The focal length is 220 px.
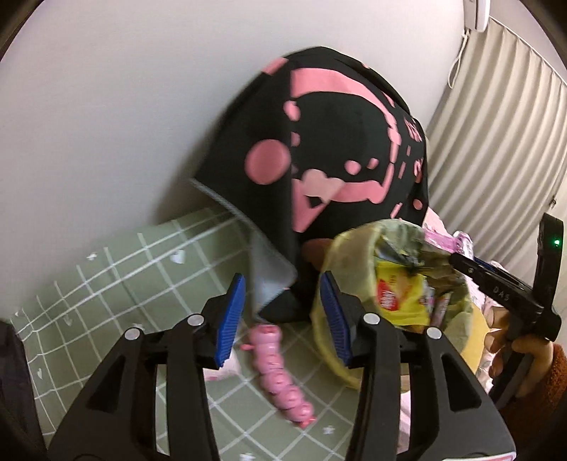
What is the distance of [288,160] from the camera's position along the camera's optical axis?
0.185 m

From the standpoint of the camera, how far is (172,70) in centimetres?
14.5

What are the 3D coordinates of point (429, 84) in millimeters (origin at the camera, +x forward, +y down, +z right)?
(738, -741, 771)

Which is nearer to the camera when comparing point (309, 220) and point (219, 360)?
point (219, 360)

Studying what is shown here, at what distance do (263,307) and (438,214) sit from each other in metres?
2.010

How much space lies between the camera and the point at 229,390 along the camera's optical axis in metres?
0.191

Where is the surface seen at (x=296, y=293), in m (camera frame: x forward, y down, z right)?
(0.256, 0.079, 0.019)

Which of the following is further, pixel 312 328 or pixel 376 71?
pixel 376 71

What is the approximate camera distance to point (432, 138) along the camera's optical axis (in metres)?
1.423

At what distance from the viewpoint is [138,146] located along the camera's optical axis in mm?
175

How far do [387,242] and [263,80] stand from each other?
0.834 feet

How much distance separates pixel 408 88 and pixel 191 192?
0.794 metres

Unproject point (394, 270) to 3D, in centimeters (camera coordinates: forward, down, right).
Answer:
(26.7, 5.8, 15.7)

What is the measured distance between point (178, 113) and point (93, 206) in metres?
0.135

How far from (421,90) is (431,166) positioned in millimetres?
1078

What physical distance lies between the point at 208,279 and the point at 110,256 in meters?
0.123

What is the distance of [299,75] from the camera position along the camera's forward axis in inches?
8.09

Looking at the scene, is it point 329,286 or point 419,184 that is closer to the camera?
point 329,286

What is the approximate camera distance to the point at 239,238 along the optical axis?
23.6 cm

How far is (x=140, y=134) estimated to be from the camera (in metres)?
0.168

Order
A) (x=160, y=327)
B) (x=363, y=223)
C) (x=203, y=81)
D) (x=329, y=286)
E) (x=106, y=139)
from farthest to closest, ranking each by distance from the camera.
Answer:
(x=363, y=223), (x=160, y=327), (x=203, y=81), (x=106, y=139), (x=329, y=286)

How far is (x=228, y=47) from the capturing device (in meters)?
0.164

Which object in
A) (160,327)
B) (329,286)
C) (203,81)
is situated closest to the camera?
(329,286)
